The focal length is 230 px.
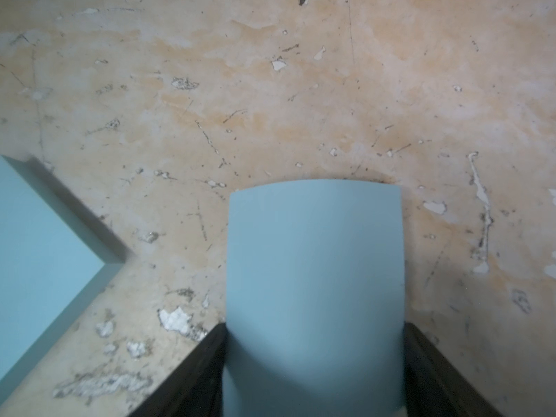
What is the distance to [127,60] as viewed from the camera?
14.3cm

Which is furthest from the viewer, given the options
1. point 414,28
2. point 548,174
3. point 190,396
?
point 414,28

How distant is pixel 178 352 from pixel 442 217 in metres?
0.130

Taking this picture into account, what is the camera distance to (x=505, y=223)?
0.319 ft

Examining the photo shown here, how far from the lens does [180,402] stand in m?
0.070

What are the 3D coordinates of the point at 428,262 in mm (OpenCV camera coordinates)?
(69, 23, 99)

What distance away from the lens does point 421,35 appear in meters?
0.124

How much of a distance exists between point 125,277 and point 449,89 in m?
0.184

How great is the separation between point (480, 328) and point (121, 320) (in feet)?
0.506

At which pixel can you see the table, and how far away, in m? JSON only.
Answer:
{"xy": [324, 91], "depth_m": 0.124}

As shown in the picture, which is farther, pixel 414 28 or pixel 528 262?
pixel 414 28

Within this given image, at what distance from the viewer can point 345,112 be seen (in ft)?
0.392

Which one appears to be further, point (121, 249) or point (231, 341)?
point (121, 249)

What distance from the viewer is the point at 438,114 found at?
113 millimetres

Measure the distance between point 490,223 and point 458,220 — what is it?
1.5 centimetres

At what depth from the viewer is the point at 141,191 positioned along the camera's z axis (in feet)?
0.405

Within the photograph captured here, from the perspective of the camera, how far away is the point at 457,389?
56 millimetres

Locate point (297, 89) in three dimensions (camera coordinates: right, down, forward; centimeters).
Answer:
(1.2, -6.1, 12.6)
